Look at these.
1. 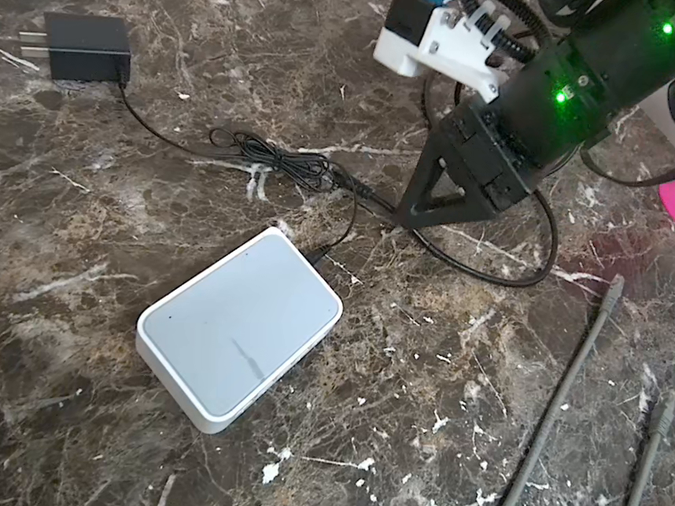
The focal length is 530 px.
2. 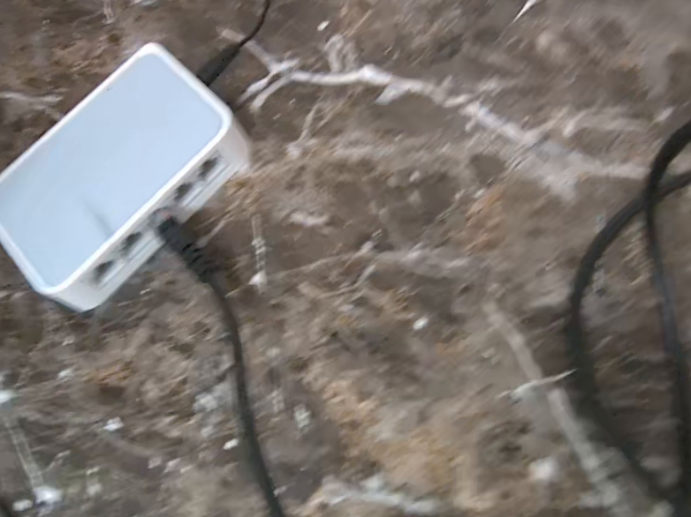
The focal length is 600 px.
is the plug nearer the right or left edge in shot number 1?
left

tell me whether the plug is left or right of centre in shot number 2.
left

